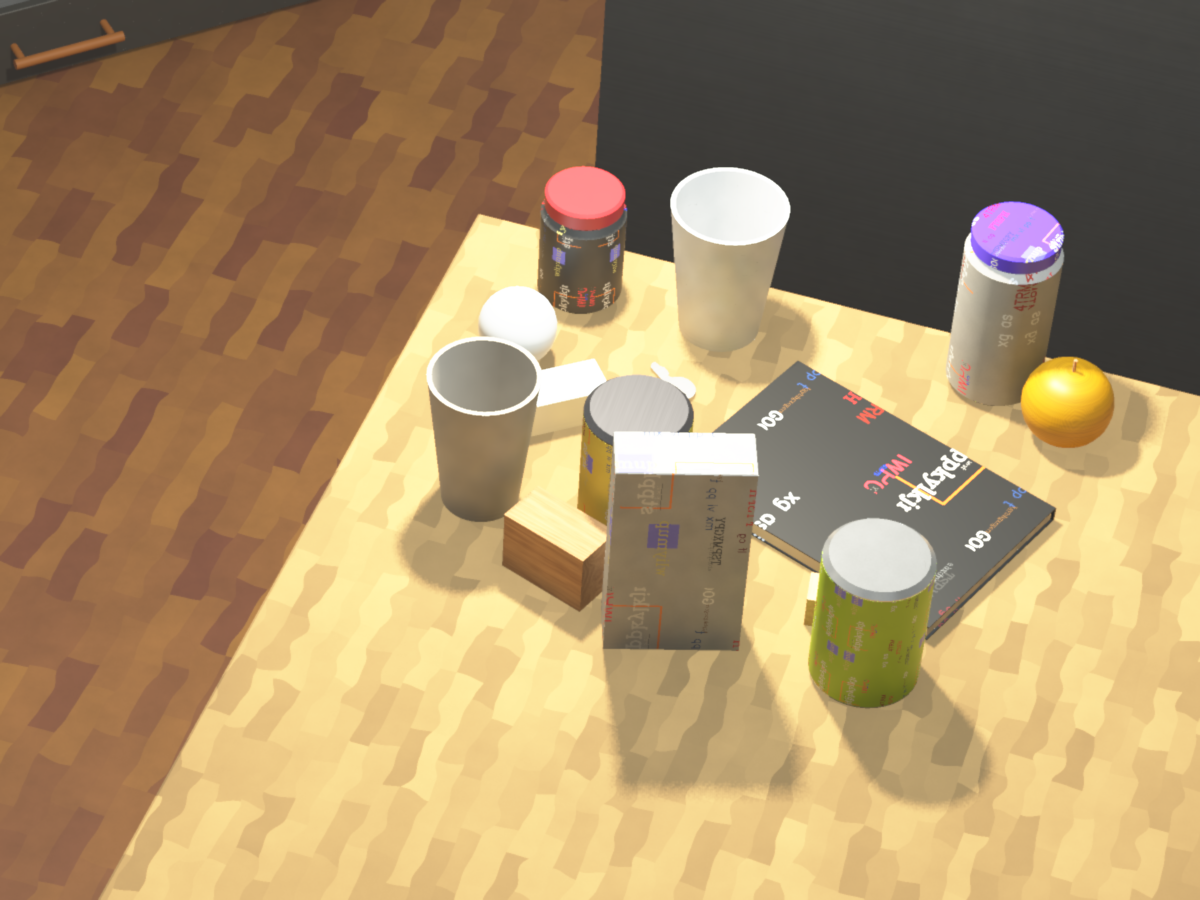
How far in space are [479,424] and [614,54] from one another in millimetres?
703

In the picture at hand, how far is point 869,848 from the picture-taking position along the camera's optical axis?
228.0cm

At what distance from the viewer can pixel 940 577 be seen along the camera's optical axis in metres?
2.44

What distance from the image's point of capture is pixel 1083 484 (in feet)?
8.29

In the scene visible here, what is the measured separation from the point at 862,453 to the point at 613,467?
0.28 meters

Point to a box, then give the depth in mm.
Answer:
[678, 540], 2322 mm

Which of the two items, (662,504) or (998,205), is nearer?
(662,504)

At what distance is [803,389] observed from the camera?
2.57 metres

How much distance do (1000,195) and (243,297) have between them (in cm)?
94.6

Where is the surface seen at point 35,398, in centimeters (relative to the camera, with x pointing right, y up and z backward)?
(-54.9, 5.0, -350.8)

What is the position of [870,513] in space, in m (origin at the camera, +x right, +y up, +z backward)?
(0.186, -0.044, -2.479)

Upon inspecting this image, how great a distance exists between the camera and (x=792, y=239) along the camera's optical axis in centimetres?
308.8

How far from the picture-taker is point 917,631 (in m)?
2.33

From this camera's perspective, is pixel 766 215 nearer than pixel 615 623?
No

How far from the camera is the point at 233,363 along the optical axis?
3558 millimetres

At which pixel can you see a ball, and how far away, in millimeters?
(520, 320), 2547 millimeters

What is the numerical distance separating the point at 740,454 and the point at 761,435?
236 mm

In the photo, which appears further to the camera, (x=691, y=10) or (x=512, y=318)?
(x=691, y=10)

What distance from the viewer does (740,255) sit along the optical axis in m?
2.53
